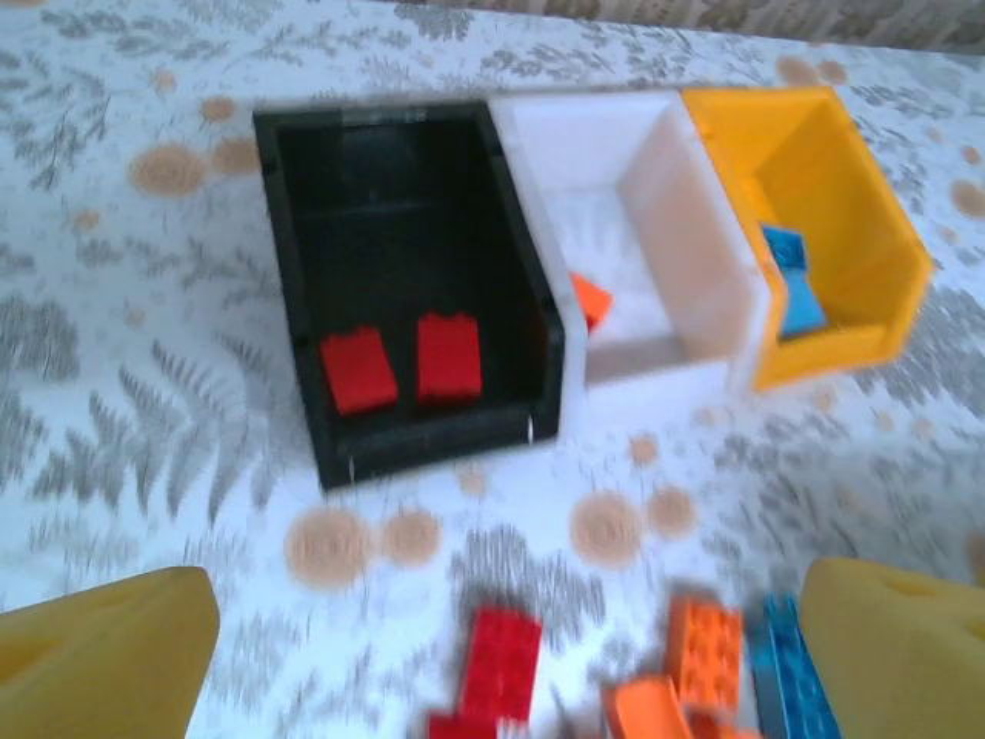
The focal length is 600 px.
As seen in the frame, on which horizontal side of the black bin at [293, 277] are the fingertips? right
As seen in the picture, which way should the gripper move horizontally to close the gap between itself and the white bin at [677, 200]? right
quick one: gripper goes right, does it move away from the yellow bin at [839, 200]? no
